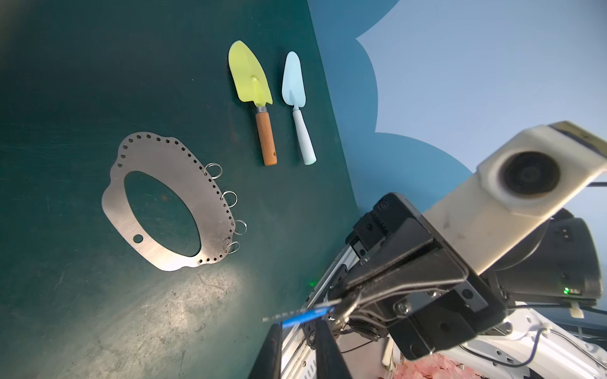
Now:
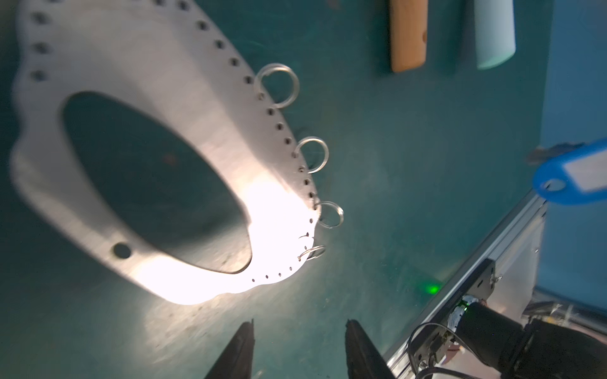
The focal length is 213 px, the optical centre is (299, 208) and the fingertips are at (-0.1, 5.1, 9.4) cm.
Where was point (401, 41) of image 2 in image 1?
[266, 155]
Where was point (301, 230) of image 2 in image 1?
[225, 235]
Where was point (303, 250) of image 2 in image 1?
[226, 245]
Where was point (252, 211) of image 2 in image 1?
[201, 224]
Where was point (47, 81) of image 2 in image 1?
[122, 166]
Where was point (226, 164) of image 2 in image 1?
[190, 201]
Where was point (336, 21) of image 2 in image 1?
[237, 147]
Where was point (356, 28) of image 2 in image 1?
[246, 149]
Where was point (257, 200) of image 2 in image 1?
[203, 219]
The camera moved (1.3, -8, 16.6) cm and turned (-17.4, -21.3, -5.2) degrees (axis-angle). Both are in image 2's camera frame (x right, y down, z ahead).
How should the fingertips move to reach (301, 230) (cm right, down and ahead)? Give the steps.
In image 1: (225, 235)
Lens distortion: small
Corrected for the turn = (225, 235) rotated by (17.4, 21.3, 5.2) degrees = (308, 166)
Disparity in y = 166 - 230 = -64 px
Pixels from centre = 166 - 208 = -42 px
Depth = (focal length * move down - pixels from centre * move ahead) / disparity = (213 * (-8) - (-42) * 16.6) / (-64) = (-1704 - (-697.2)) / (-64) = -1006.8 / (-64) = 15.7 cm
Right of the camera = (x - centre x) * depth / focal length = (301 - 299) * 15.7 / 213 = 0.1 cm
Down from the camera = (y - centre y) * depth / focal length = (230 - 208) * 15.7 / 213 = 1.6 cm
Offset = (right, down, depth) - fingertips = (0.1, 1.6, 15.7) - (-0.1, 5.1, 9.4) = (0.2, -3.5, 6.3) cm
If I closed now, would that point be between the fingertips? no
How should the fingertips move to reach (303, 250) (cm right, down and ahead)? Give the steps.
In image 1: (226, 245)
Lens distortion: small
Corrected for the turn = (226, 245) rotated by (17.4, 21.3, 5.2) degrees = (308, 176)
Disparity in y = 176 - 250 = -74 px
Pixels from centre = 176 - 208 = -32 px
Depth = (focal length * move down - pixels from centre * move ahead) / disparity = (213 * (-8) - (-32) * 16.6) / (-74) = (-1704 - (-531.2)) / (-74) = -1172.8 / (-74) = 15.8 cm
Right of the camera ~ 0.3 cm
Down from the camera ~ 2.9 cm
Offset = (right, down, depth) - fingertips = (0.3, 2.9, 15.8) - (-0.1, 5.1, 9.4) = (0.4, -2.2, 6.4) cm
If I closed now, would that point be between the fingertips? no
